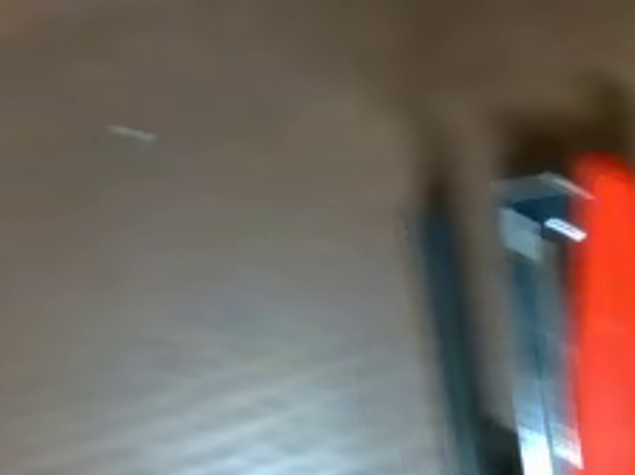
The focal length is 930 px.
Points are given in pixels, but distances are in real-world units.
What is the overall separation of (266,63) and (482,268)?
0.053 metres

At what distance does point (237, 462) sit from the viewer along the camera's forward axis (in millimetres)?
187

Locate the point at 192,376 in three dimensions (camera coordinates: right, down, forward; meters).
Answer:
(-0.023, 0.027, 0.185)

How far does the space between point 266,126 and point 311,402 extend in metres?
0.053

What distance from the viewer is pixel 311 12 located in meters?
0.168

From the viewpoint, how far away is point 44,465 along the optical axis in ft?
0.636

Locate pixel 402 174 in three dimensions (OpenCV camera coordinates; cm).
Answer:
(1.6, -1.1, 17.0)

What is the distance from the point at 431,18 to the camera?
0.164 m

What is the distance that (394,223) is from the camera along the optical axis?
17.2cm

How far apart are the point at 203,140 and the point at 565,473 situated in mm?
91

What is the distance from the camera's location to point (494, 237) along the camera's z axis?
0.170m

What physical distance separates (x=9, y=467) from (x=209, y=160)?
0.243ft

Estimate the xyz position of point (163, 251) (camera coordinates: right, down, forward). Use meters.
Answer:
(-0.027, 0.003, 0.181)

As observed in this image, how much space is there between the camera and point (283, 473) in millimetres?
186

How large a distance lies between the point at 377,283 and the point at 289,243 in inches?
0.70

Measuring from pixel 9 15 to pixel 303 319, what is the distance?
0.073 meters

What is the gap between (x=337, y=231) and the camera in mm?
175

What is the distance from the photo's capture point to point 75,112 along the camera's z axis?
17.8 centimetres
